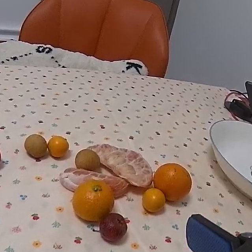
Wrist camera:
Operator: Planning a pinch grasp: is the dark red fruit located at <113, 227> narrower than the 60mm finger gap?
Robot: Yes
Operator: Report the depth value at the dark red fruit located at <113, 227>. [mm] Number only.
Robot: 249
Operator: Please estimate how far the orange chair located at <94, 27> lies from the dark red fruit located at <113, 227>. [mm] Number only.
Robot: 802
